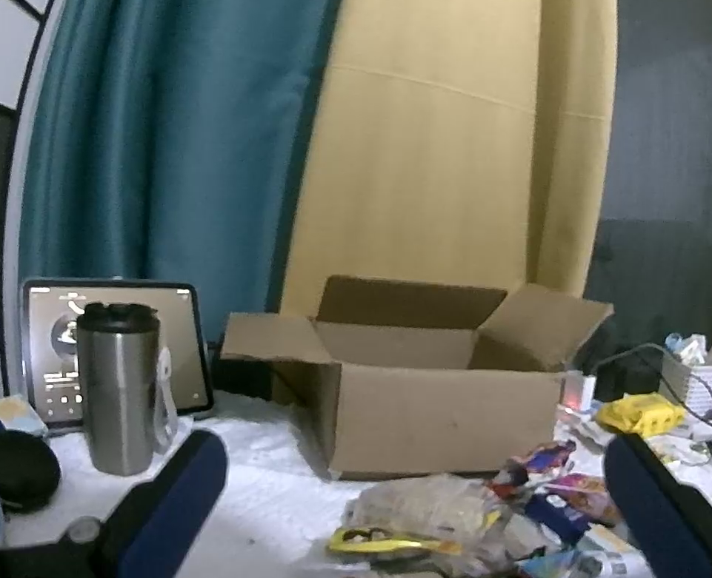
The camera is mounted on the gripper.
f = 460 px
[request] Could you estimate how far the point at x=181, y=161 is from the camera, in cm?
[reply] 56.4
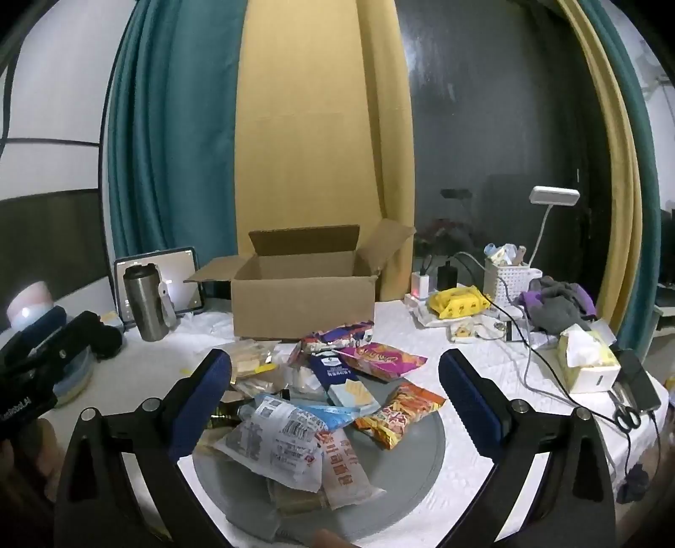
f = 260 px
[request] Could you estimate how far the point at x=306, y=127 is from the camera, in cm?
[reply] 55.2
